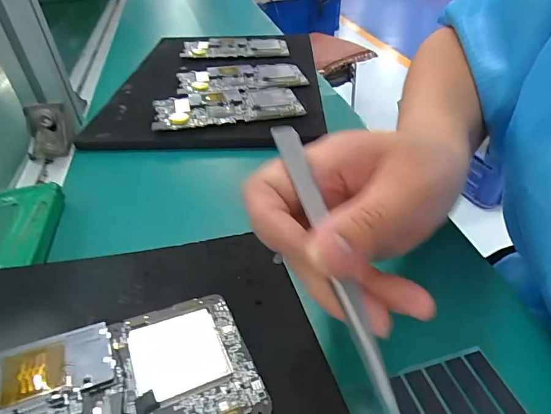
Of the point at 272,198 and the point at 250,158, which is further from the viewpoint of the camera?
the point at 250,158

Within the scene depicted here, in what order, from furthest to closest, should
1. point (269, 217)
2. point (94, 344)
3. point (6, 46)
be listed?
point (6, 46)
point (94, 344)
point (269, 217)

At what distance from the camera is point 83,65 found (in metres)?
0.854

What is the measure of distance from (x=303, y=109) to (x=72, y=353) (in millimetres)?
305

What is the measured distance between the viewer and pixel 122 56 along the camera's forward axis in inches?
28.44

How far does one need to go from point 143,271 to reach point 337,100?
314 mm

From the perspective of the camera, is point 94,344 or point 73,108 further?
point 73,108

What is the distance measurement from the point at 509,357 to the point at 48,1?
0.963m

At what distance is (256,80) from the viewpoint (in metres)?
0.449

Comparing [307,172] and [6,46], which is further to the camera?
[6,46]

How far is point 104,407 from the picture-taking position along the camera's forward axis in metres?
0.161

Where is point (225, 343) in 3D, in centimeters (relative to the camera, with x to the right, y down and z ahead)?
(-2.6, 7.0, 19.2)

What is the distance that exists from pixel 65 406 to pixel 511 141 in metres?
0.281

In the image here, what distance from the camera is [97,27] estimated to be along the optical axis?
0.843 m

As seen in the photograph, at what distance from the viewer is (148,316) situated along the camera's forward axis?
7.72 inches

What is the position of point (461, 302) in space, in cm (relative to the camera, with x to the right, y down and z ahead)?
(11.9, 6.1, 23.7)

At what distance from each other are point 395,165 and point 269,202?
0.058 m

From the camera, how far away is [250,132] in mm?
362

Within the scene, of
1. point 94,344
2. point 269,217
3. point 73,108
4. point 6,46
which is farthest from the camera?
point 73,108

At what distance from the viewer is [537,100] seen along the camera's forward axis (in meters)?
0.209

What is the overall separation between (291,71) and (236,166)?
0.571 feet

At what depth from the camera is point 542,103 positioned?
0.206 m

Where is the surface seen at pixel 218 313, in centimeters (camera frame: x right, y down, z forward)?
(-3.1, 5.9, 20.6)
